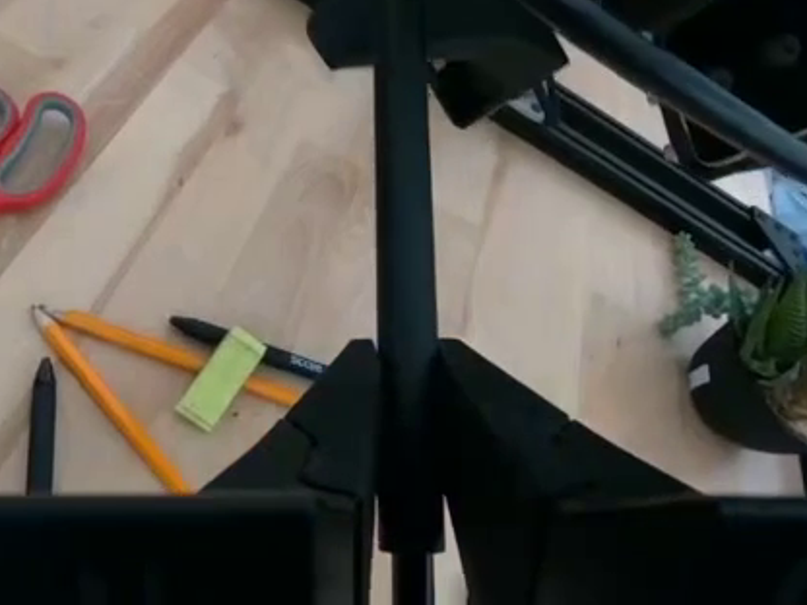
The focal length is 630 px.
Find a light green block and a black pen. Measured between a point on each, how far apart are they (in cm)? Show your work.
Light green block: pixel (218, 382), depth: about 29.7 cm
Black pen: pixel (196, 330), depth: about 31.0 cm
Difference in the image plane: about 2.7 cm
Depth difference = 31.0 - 29.7 = 1.3 cm
Straight-line distance = sqrt(difference in the image plane^2 + depth difference^2) = sqrt(2.7^2 + 1.3^2) = 3.0 cm
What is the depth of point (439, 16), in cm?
15.0
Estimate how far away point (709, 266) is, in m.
0.531
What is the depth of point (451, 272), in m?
0.411
